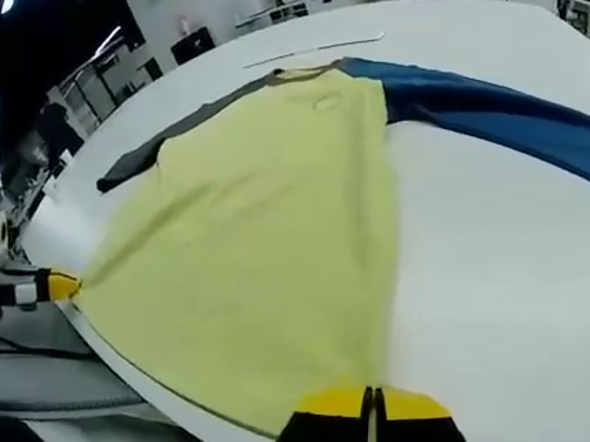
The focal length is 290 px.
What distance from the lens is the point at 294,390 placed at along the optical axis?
11.8 cm

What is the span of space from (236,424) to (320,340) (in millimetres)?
63

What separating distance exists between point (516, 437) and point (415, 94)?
0.269 meters

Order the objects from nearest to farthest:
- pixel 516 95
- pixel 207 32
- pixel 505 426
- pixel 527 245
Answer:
pixel 505 426 → pixel 527 245 → pixel 516 95 → pixel 207 32

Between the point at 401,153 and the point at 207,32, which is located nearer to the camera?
the point at 401,153

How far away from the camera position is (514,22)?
375 millimetres

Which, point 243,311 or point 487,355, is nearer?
point 487,355

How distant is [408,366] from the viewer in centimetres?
11.0

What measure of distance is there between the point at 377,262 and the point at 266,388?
0.286ft

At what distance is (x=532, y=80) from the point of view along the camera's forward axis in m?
0.217

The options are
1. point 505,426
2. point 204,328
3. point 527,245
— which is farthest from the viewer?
point 204,328

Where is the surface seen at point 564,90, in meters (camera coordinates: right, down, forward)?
(0.274, -0.159, 0.190)

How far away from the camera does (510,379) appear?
8.5 cm

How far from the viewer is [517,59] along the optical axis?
25.7 cm

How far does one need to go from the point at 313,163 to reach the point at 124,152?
0.532 metres

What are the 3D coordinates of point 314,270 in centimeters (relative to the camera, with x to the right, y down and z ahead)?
(1.1, 2.8, 16.3)

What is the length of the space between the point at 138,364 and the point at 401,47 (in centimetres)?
49.3

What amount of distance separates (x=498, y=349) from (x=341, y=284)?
0.086m

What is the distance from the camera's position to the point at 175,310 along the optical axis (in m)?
0.184

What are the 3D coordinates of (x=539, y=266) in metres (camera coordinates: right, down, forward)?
(0.123, 0.021, 0.109)

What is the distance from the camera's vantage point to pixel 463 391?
0.092 m

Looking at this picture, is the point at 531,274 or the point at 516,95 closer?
the point at 531,274

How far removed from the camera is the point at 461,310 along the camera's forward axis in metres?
0.115
